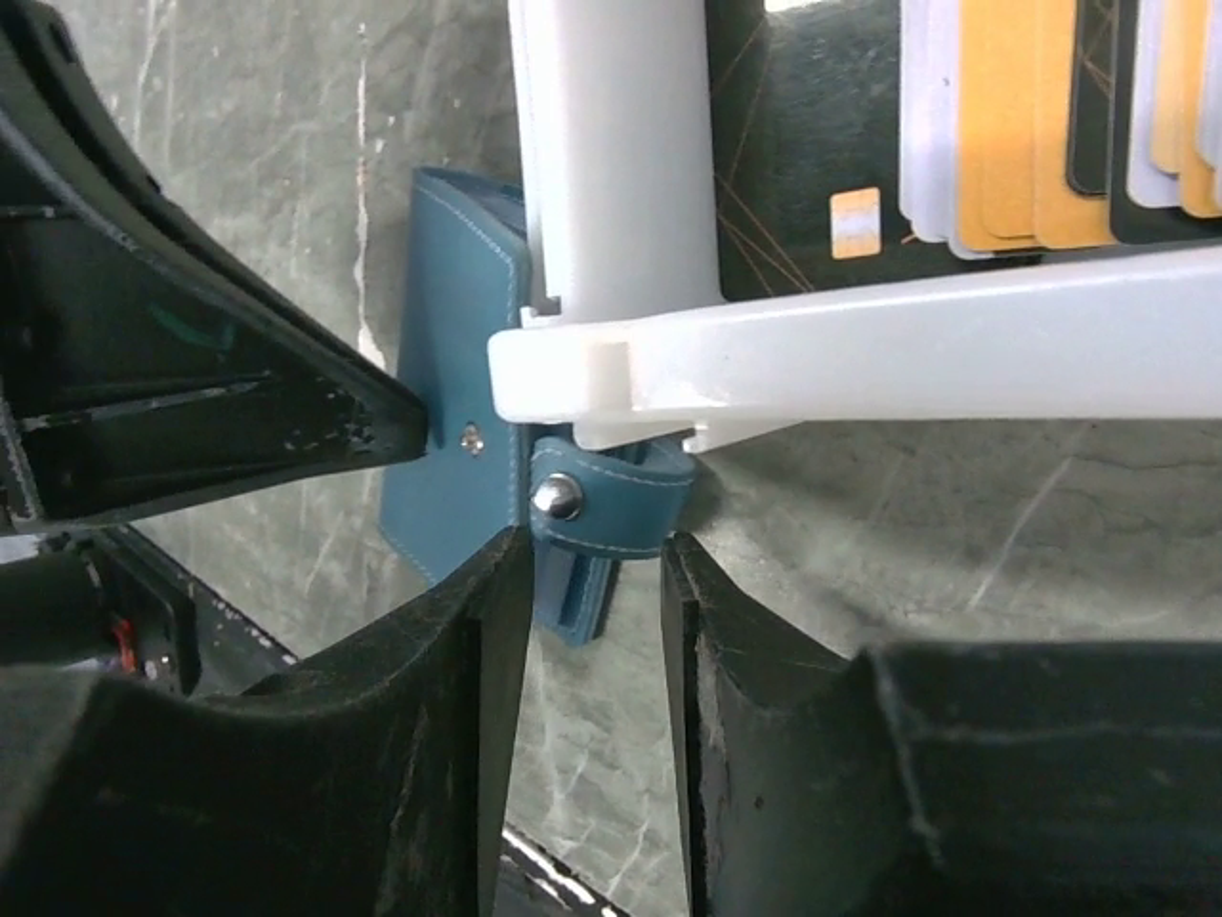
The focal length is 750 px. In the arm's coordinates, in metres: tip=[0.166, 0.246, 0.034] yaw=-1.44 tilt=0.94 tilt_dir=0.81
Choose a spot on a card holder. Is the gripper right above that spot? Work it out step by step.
Card holder: pixel (447, 501)
Where the gripper would land: (611, 537)
Offset right in the image: about -0.058 m
Offset up in the image: about -0.004 m
Image right, in the arm's axes = (cos(yaw), sin(yaw)) = (cos(-1.44), sin(-1.44)) = (0.130, -0.991)
Image up, in the arm's axes = (-sin(yaw), cos(yaw)) = (0.991, 0.130)
Move = offset right * image right + offset up * image up = -0.058 * (0.130, -0.991) + (-0.004) * (0.991, 0.130) = (-0.012, 0.057) m
Target = tip + move = (0.166, 0.246) + (-0.012, 0.057) = (0.154, 0.303) m
Distance to move = sqrt((-0.012)^2 + 0.057^2) = 0.058 m
Lined up (within 0.02 m)? 0.058 >= 0.02, so no
